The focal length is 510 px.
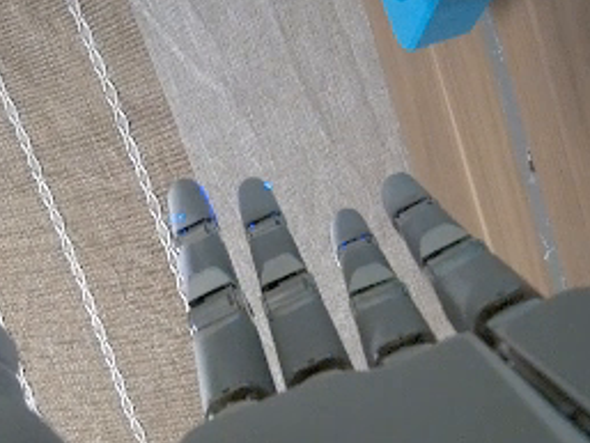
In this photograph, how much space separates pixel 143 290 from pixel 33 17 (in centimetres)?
28.9

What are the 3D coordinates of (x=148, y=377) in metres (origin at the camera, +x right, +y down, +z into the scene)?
(-0.169, 0.164, 0.563)

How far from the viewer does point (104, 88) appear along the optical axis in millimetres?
533

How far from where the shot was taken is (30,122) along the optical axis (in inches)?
20.98

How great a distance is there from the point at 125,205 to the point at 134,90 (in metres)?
0.113

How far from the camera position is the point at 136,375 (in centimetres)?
56.2

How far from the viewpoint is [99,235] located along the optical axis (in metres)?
0.549

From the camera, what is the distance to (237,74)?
21.25 inches

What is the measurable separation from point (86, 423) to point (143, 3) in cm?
43.2

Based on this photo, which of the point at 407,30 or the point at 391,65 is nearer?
the point at 407,30

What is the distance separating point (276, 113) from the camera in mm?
546

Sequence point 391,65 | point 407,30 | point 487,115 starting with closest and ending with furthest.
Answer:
point 407,30
point 487,115
point 391,65

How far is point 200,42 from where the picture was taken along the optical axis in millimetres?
534

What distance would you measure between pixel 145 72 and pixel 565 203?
0.417 meters

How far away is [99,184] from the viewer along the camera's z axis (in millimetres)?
544

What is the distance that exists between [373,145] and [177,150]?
0.209 metres

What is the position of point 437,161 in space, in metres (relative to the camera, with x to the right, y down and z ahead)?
(0.122, -0.047, 0.460)

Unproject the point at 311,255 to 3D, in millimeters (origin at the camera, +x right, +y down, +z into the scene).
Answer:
(15, 36, 562)

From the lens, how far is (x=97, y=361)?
22.02 inches

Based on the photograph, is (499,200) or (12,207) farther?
(12,207)

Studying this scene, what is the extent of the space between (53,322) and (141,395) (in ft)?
0.411

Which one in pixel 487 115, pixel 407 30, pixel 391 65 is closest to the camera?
pixel 407 30
